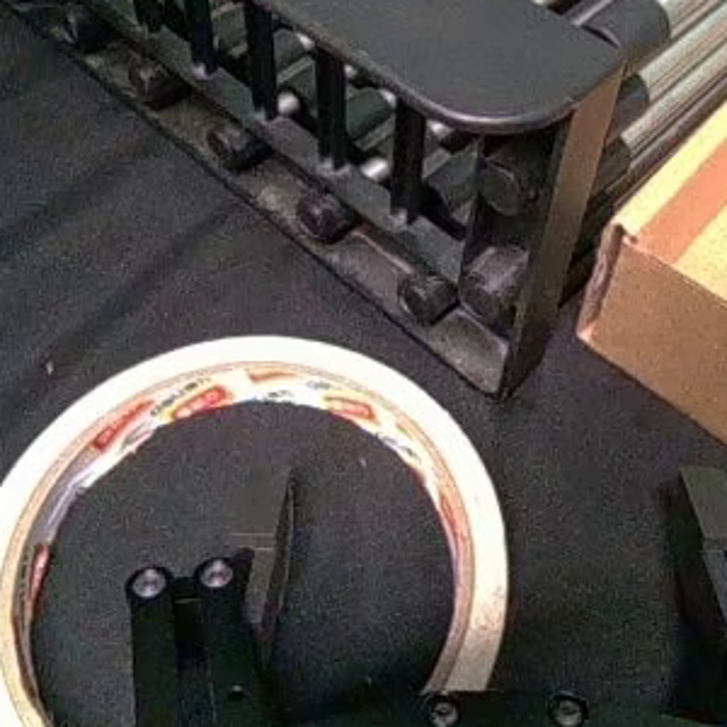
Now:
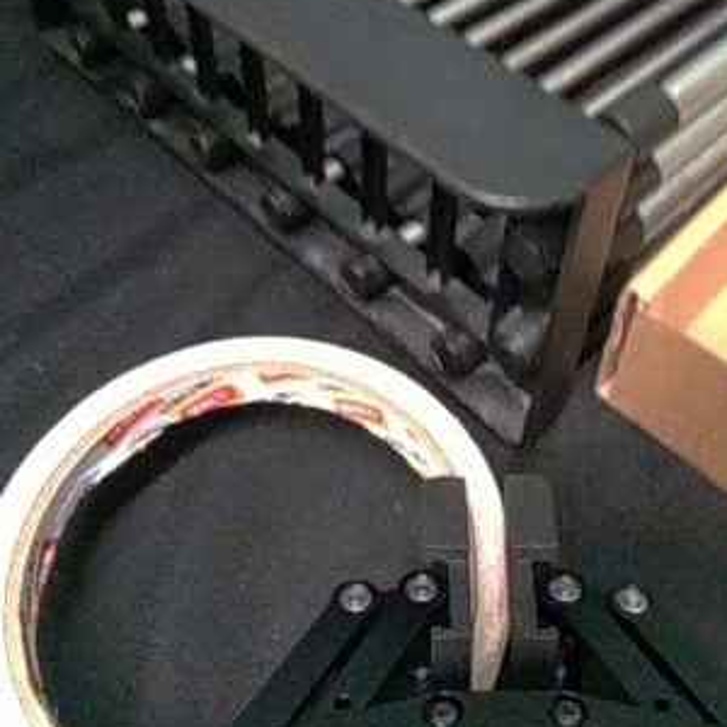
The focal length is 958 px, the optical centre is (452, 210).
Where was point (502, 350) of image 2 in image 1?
[476, 292]
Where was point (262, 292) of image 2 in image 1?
[210, 235]
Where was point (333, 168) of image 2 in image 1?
[286, 101]
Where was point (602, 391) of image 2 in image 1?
[584, 335]
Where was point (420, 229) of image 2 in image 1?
[384, 164]
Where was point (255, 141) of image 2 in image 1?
[201, 74]
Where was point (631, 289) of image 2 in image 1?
[616, 222]
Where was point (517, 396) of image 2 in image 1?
[493, 342]
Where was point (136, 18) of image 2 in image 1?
out of view
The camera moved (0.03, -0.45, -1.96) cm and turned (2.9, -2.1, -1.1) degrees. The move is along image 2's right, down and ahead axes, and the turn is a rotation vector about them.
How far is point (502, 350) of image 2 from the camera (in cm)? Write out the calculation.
In image 1: (476, 292)
Lens distortion: small
With the camera's turn undone = (476, 292) rotated by (-2.9, 2.1, 1.1) degrees = (509, 342)
Shift in y = 342 - 350 = -8 px, too small to triangulate
Depth ≈ 20.5 cm
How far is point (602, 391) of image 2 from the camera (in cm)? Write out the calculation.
In image 1: (584, 335)
Lens distortion: small
With the camera's turn undone = (584, 335) rotated by (-2.9, 2.1, 1.1) degrees = (618, 388)
Shift in x = 618 - 602 = 16 px
Pixels from centre = 618 - 452 = 166 px
Depth = (focal length · move right - pixels from centre · move ahead) / shift = (958 · 0.03 - 166 · (-1.96)) / 16 = (28.74 - (-325.36)) / 16 = 354.1 / 16 = 22.1 cm
